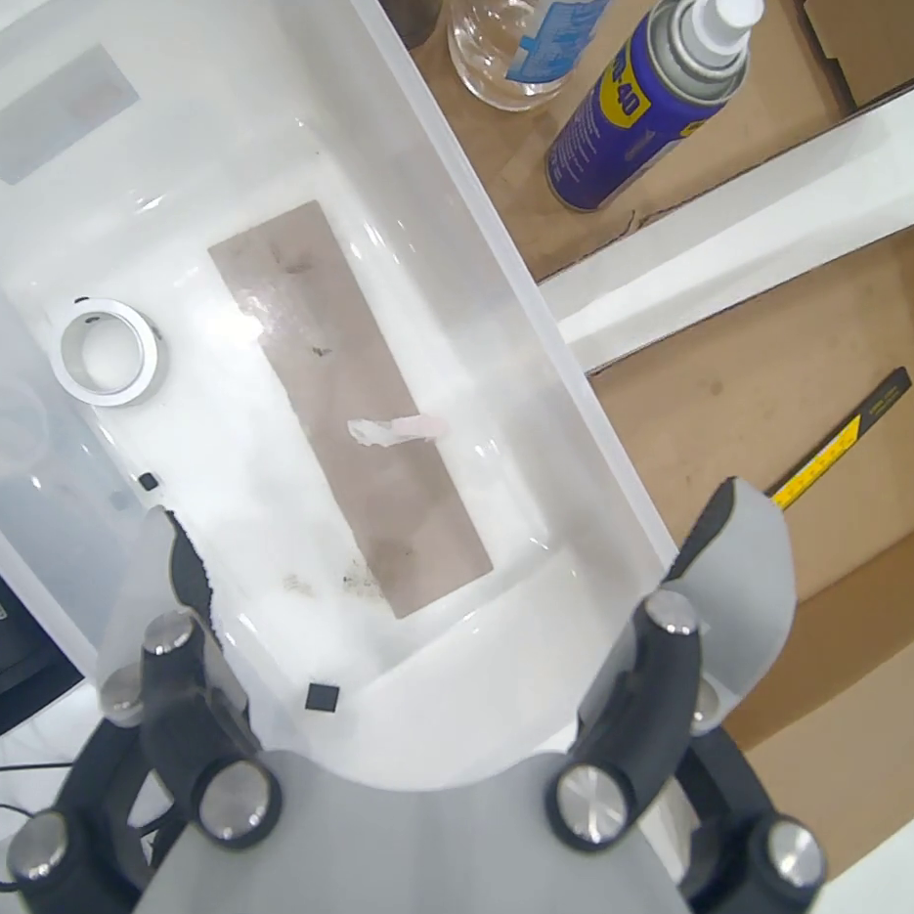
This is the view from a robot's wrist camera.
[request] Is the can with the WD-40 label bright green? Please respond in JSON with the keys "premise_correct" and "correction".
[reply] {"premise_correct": false, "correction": "The can is blue with a yellow label area and a white cap."}
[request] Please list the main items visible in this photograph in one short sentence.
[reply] In view are a gripper, a white bin, a flat brown strip, a white ring, a spray can, a clear bottle, a black and yellow tool and brown cardboard.
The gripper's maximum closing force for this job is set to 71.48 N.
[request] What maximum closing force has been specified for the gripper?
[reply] 71.48 N
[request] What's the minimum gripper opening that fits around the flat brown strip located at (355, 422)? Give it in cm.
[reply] 5.7 centimeters
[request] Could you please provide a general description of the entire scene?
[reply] A gripper with two grey fingers is positioned above a white, translucent bin that holds a flat brownish strip and a white ring. To the right of the bin, cardboard compartments contain a clear bottle, a spray can, and a slender black and yellow item.
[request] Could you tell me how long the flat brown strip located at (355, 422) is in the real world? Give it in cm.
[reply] 21.5 centimeters
